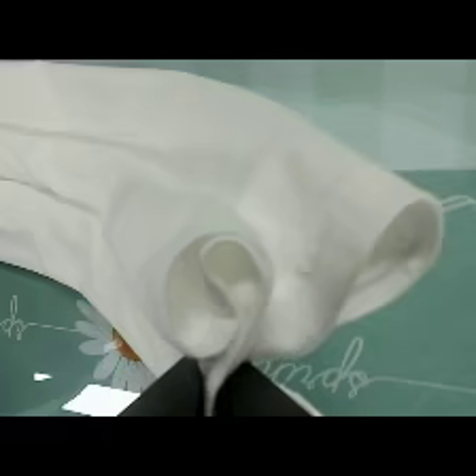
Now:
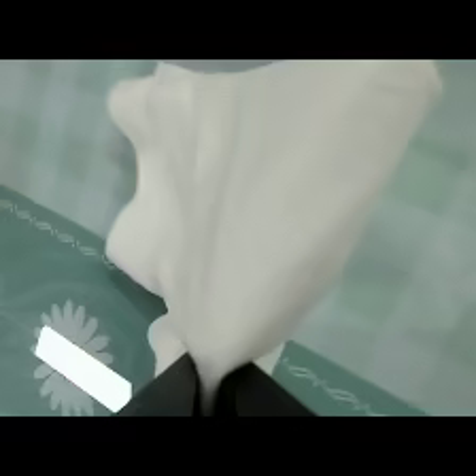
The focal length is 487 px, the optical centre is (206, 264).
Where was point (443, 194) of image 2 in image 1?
out of view
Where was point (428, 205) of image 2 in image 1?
out of view
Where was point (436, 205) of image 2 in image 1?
out of view
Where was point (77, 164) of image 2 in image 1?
out of view
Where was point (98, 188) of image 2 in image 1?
out of view
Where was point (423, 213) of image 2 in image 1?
out of view
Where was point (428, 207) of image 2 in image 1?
out of view
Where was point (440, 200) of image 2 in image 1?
out of view
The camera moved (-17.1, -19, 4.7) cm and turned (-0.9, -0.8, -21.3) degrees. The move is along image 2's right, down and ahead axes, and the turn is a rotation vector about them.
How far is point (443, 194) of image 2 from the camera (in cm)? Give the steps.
Match in image 1: out of view, so can't triangulate
Depth by eye ≈ 30.4 cm
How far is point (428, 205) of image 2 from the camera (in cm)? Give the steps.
Match in image 1: out of view, so can't triangulate
Depth by eye ≈ 31.0 cm
